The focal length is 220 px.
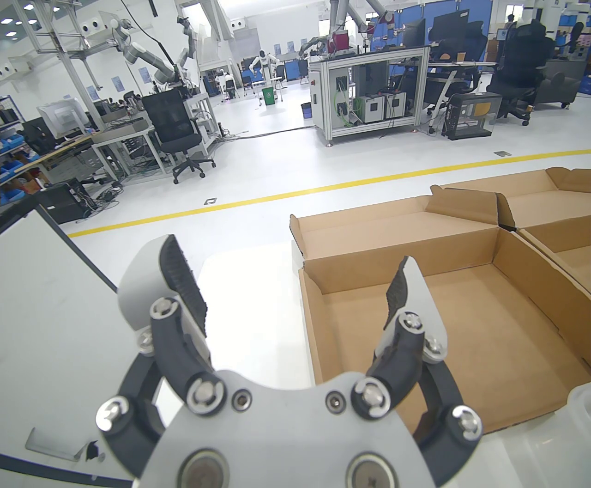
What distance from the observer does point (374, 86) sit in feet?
9.392

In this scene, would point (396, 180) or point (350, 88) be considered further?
point (350, 88)

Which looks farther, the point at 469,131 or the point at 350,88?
the point at 350,88

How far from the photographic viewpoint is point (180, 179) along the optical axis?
2.927 metres

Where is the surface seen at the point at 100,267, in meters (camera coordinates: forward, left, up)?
(1.746, 1.537, -0.169)

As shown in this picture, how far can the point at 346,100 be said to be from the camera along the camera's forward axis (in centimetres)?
271.8

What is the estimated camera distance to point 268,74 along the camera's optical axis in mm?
5520

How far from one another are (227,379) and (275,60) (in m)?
7.014

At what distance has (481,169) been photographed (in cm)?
190.3

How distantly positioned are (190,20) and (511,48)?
4.367 metres

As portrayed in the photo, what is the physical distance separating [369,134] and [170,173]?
2.850 metres

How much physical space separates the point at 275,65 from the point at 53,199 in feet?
18.281

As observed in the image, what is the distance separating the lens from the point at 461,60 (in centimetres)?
222.0

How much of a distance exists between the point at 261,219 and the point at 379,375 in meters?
1.860

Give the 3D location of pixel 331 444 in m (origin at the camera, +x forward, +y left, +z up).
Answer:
(0.050, -0.010, -0.047)

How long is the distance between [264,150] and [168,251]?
344.8 cm

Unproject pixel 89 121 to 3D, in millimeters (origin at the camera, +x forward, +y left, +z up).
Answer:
(3115, 3009, 1894)

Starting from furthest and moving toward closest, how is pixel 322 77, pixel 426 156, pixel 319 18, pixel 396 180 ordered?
pixel 319 18 → pixel 322 77 → pixel 426 156 → pixel 396 180

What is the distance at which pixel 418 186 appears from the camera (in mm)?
1871

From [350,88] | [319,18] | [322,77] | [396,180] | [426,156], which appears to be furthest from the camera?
[319,18]

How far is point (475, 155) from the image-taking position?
2116 millimetres

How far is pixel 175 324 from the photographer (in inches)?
2.99

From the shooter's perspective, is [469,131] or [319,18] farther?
[319,18]
